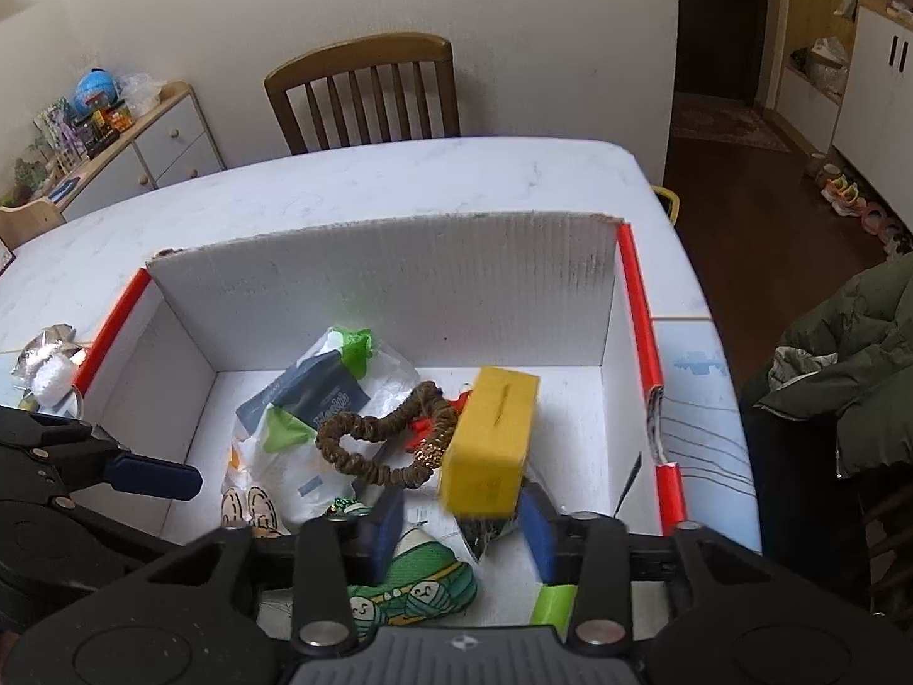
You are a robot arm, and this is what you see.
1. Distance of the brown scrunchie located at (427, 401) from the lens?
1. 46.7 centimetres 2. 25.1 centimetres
2
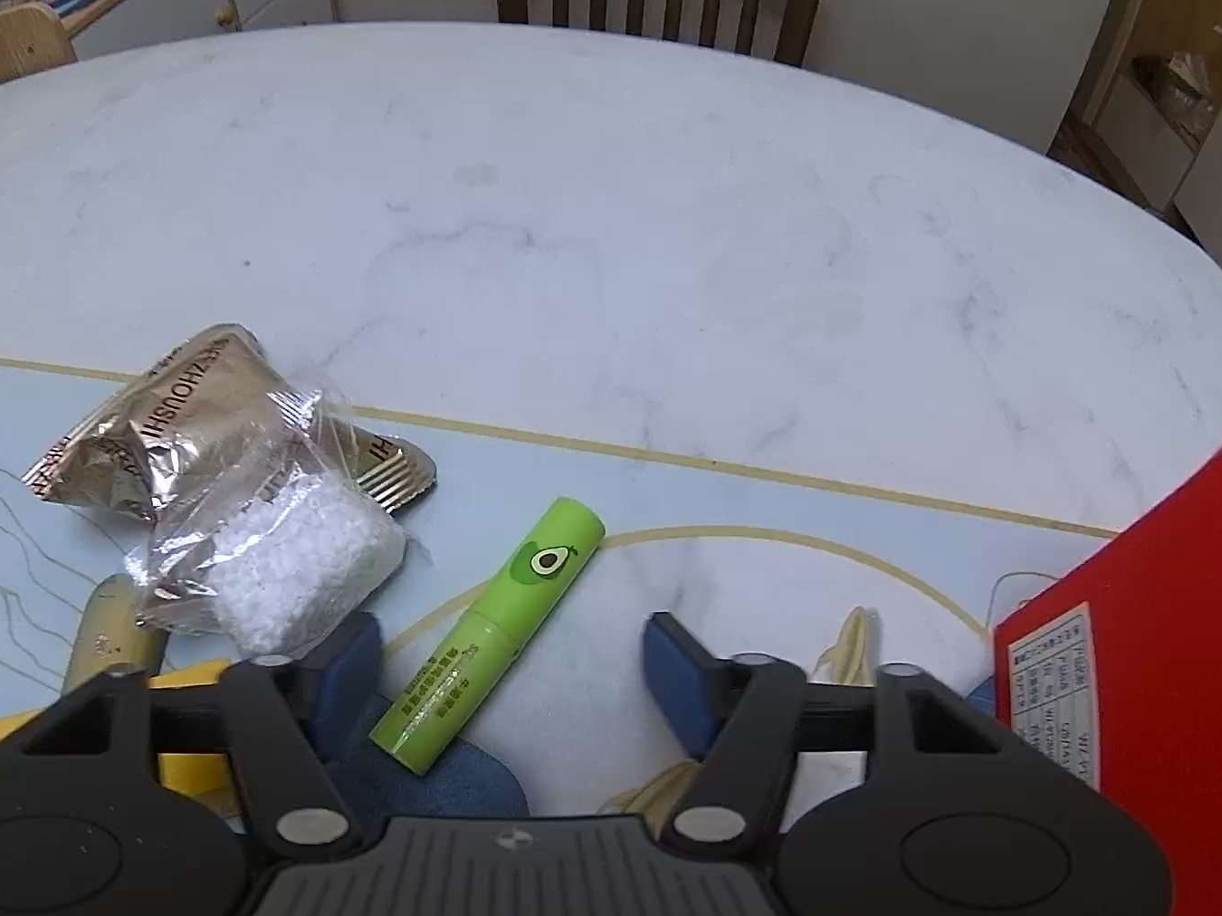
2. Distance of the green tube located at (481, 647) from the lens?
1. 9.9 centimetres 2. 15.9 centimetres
2
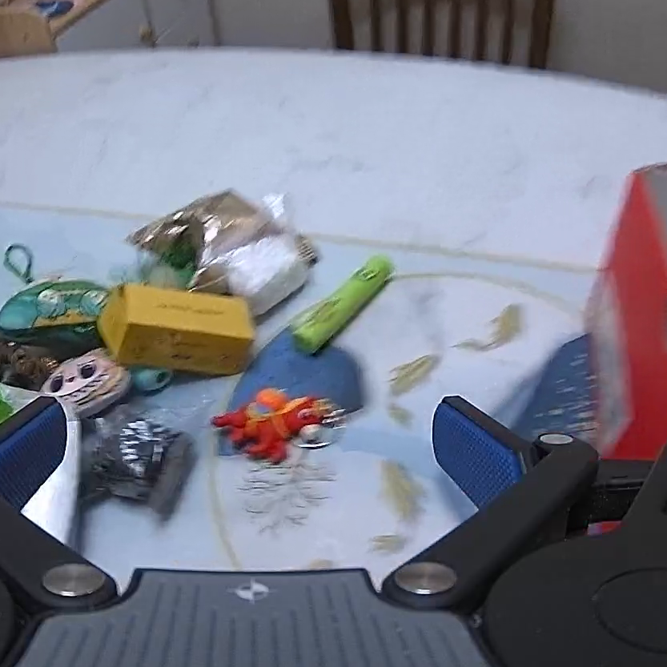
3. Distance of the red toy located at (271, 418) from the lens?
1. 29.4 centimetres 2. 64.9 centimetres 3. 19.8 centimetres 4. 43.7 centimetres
1
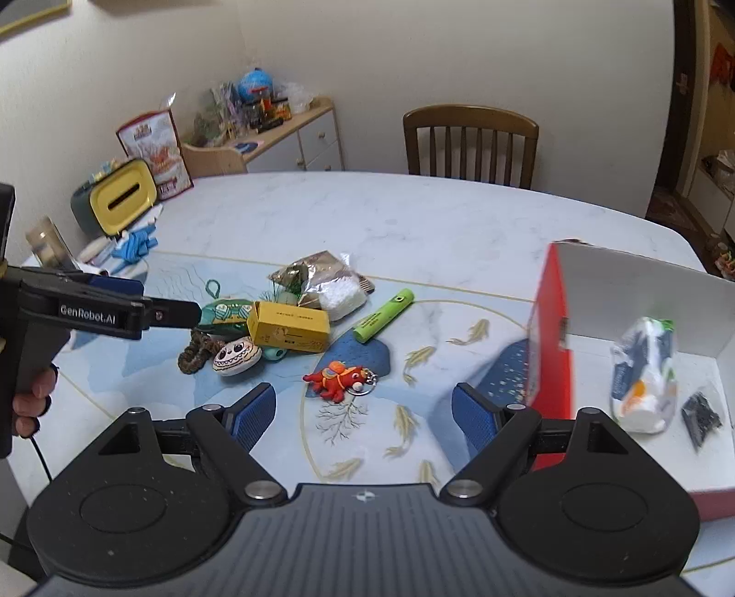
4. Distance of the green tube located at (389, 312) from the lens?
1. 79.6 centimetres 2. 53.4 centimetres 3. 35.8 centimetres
3
